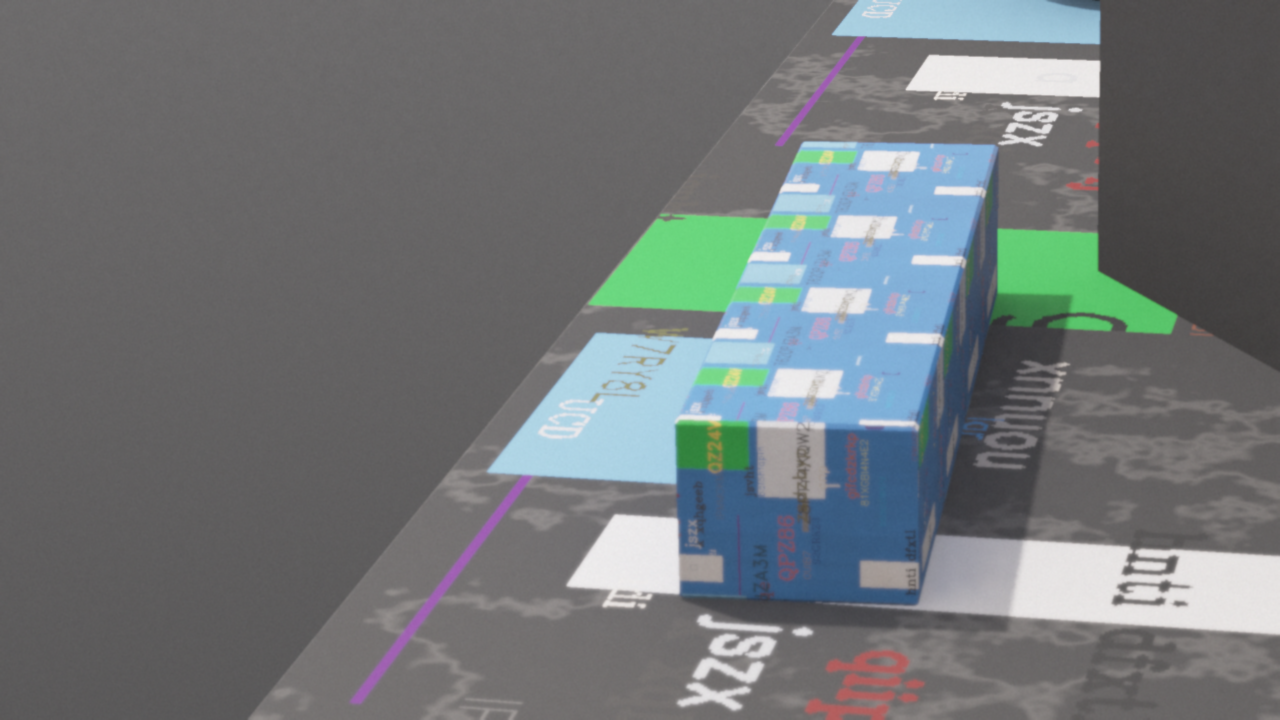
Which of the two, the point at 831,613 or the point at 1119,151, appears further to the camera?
the point at 1119,151

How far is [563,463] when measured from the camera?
817 millimetres

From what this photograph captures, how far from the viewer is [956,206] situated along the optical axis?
85.8 cm

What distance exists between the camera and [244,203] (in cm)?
386.5

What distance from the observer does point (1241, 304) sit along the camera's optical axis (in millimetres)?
869

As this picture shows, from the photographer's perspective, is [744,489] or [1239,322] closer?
[744,489]

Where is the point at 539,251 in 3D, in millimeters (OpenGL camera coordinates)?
(-94, 101, -3688)

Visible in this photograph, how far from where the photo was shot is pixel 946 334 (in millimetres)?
782

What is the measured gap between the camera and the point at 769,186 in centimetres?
100.3

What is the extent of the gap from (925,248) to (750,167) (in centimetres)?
19.5

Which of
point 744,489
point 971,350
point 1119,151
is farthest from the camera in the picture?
point 1119,151

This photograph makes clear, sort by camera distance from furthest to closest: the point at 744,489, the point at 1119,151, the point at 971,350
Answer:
the point at 1119,151 > the point at 971,350 > the point at 744,489

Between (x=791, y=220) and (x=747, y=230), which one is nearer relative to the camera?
(x=791, y=220)

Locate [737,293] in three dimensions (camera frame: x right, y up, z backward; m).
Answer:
(0.020, 0.014, -0.804)

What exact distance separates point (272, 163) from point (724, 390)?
3.278 meters

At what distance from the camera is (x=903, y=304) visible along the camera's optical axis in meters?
0.795

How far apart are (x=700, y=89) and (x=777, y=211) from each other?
3.374 meters

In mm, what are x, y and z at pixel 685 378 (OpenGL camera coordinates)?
(10, -4, -865)

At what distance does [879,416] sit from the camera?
732mm

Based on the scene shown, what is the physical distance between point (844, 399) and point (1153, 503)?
0.263 ft

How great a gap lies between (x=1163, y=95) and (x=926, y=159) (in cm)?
5.5

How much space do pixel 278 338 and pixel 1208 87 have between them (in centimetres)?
263.7

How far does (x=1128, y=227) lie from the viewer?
0.912 m
